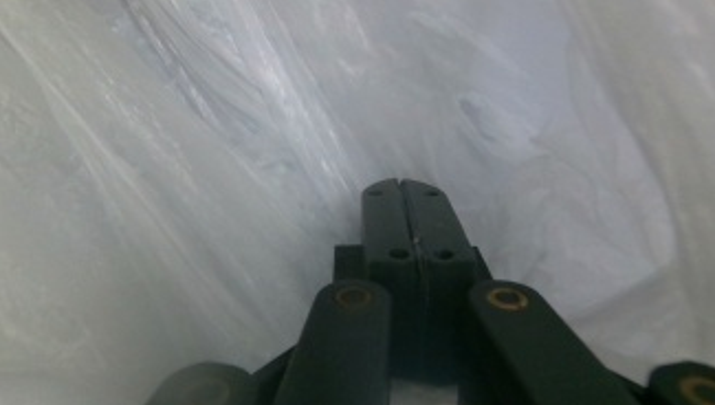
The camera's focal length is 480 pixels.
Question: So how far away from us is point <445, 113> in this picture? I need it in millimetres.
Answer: Looks like 133 millimetres.

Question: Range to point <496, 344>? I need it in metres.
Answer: Point <496, 344> sits about 0.062 metres away.

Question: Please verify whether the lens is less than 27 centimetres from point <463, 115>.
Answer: Yes

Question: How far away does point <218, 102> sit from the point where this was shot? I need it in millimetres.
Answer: Point <218, 102> sits about 126 millimetres away.

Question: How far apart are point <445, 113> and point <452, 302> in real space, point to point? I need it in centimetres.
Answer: The distance is about 6.7 centimetres.

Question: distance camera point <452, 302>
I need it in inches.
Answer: It's roughly 3.2 inches from the lens.

